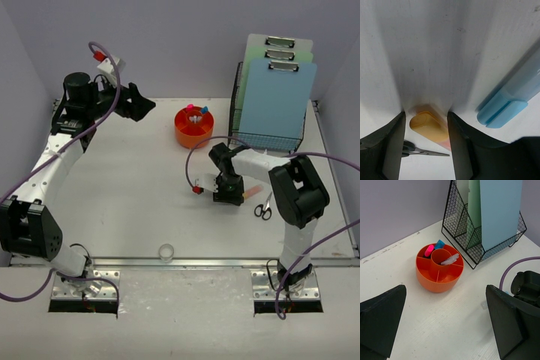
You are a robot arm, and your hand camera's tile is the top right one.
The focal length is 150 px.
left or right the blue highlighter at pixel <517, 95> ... right
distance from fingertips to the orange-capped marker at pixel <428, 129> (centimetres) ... 2
